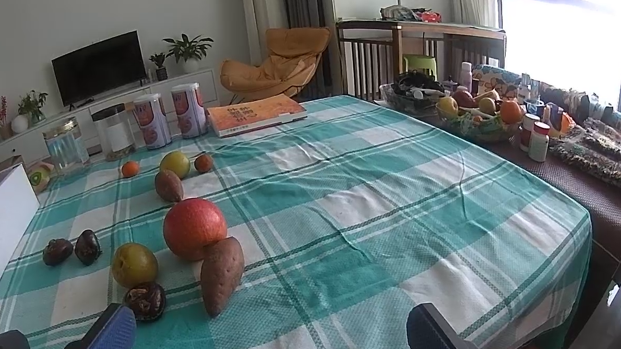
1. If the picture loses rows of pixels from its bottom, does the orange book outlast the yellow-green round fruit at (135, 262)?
Yes
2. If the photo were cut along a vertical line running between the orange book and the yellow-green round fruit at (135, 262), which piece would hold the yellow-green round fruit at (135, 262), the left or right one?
Left
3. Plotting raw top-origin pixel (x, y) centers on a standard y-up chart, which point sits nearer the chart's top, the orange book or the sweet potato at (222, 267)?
The sweet potato
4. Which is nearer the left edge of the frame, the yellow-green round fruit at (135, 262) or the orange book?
The yellow-green round fruit
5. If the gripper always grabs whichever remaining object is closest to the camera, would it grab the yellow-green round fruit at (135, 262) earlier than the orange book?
Yes
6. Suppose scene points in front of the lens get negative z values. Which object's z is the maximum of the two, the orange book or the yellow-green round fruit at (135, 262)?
The yellow-green round fruit
